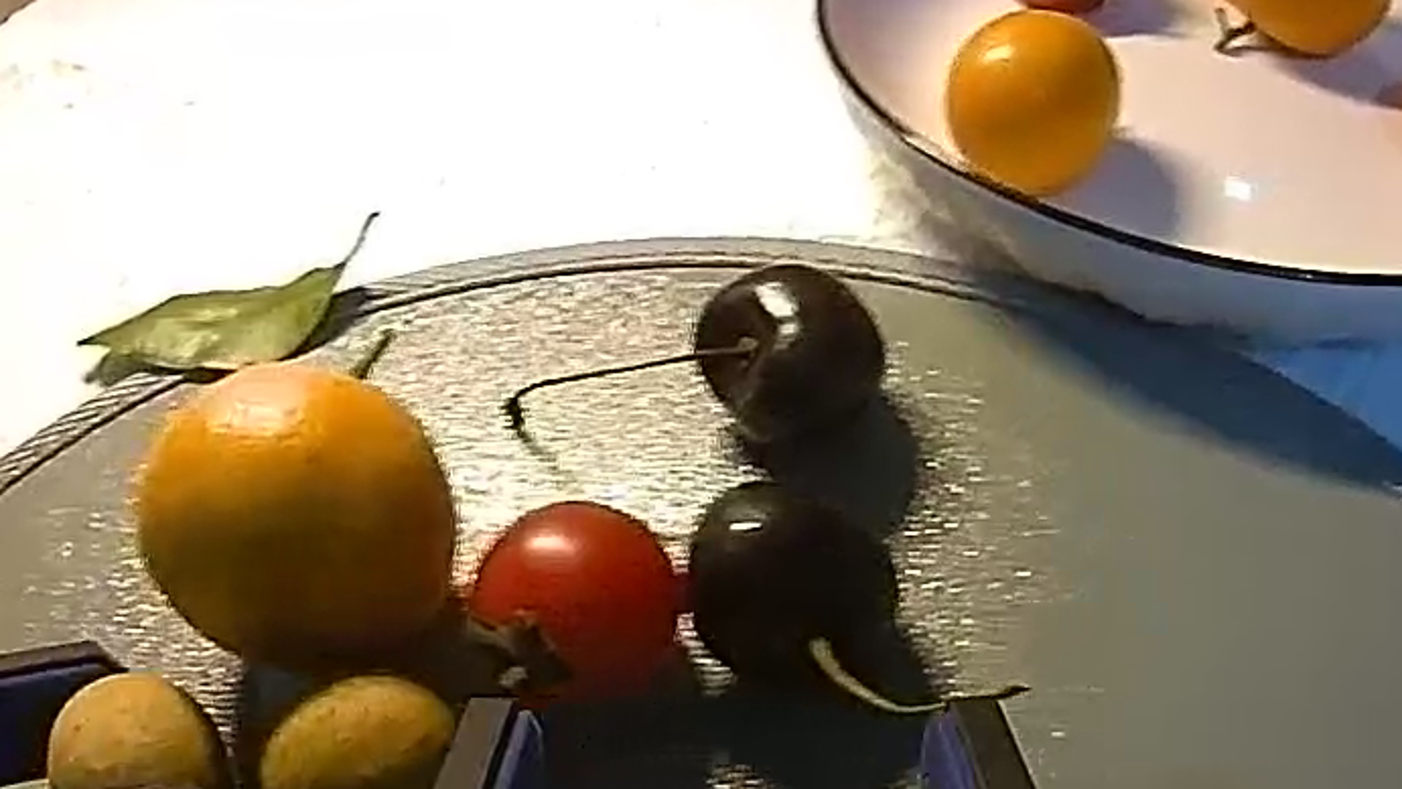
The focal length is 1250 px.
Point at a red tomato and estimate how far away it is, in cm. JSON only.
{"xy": [583, 575], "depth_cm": 15.0}
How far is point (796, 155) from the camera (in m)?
0.252
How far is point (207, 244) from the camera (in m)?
0.250
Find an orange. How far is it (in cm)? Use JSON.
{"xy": [291, 491], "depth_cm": 14.4}
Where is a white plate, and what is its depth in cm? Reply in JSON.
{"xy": [1271, 197], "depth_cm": 22.1}
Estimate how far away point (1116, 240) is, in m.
0.179
